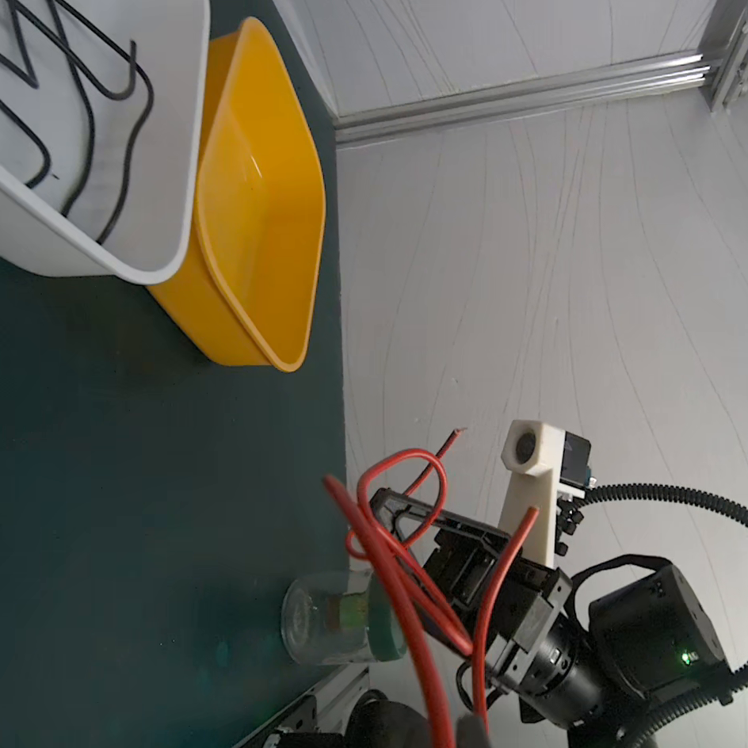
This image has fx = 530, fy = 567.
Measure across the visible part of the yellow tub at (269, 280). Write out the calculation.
Actual size ~ 25.4 cm
Edge pixels: (221, 364), (271, 38)
Apparent size = sqrt((271 - 221)**2 + (364 - 38)**2) = 330 px
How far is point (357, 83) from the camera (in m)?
0.765
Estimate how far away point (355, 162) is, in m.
0.841
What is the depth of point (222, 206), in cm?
46.0
